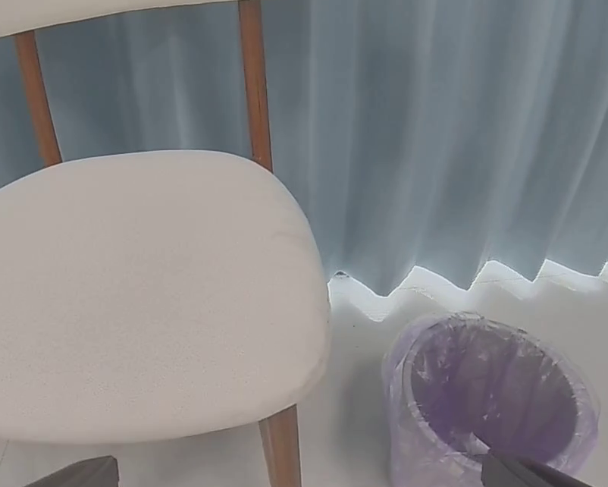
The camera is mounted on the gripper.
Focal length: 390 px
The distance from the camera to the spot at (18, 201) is 0.369 meters.
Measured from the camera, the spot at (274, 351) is 0.227 meters away.
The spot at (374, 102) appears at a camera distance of 0.702 meters.
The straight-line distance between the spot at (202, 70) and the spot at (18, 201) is 0.369 meters.
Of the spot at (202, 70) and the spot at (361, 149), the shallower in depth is the spot at (202, 70).
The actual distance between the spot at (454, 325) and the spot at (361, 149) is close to 0.398 meters.
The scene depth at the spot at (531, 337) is 0.505 meters.
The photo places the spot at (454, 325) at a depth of 0.538 meters.
